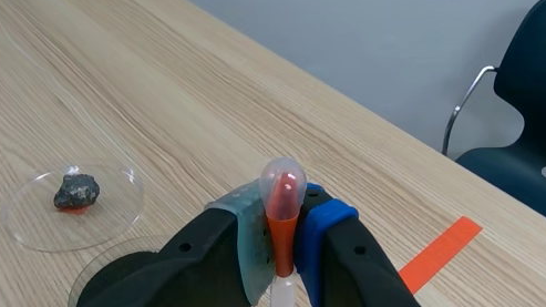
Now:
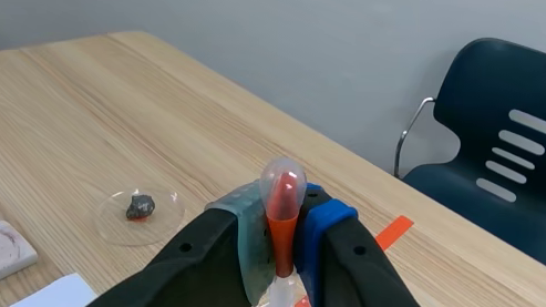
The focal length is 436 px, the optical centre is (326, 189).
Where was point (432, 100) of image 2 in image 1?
[493, 69]
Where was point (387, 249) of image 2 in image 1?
[442, 270]
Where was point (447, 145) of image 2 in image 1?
[509, 125]
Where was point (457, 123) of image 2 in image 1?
[524, 98]
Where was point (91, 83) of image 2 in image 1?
[60, 29]
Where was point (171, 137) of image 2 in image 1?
[148, 98]
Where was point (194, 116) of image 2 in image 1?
[184, 73]
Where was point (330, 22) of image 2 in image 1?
out of view
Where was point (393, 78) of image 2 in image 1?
[445, 42]
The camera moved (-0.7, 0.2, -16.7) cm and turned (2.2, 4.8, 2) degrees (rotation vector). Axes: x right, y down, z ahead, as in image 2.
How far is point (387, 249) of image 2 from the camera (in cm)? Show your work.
In image 1: (442, 270)
Lens distortion: small
With the camera's turn undone = (442, 270) rotated by (-2.2, -4.8, -2) degrees = (407, 282)
Parallax in y = 282 - 249 = 33 px
Pixels from centre = 282 - 189 = 93 px
Depth = (focal length × move down - pixels from centre × move ahead) / parallax = (436 × 0.2 - 93 × (-16.7)) / 33 = (87.2 - (-1553.1)) / 33 = 1640.3 / 33 = 49.7 cm
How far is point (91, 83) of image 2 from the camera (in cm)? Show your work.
In image 1: (60, 29)
Lens distortion: too large to triangulate
Depth ≈ 65.8 cm
